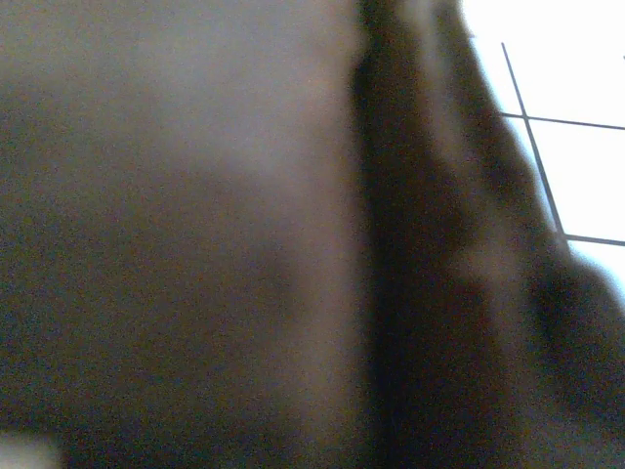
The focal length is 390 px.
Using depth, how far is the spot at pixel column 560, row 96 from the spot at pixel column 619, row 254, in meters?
Close to 0.137m.
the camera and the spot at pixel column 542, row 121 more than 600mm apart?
no
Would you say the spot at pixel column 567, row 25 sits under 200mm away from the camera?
no
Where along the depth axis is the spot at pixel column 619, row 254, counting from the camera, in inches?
It's 8.0in away.
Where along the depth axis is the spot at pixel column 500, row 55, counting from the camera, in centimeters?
About 30.5cm from the camera.
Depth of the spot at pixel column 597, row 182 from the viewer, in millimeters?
Its depth is about 232mm.
